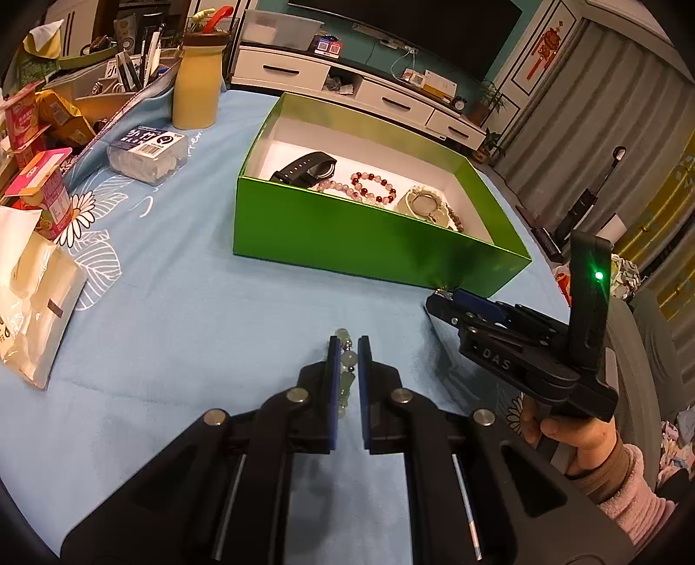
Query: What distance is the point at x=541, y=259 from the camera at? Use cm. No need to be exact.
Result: 43
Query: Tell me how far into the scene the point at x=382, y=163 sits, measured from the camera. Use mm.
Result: 351
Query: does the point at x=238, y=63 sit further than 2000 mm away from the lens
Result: no
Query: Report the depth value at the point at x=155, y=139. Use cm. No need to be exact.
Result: 19
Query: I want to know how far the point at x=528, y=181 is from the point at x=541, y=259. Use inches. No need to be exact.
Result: 89
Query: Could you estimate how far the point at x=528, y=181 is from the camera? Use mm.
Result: 2016
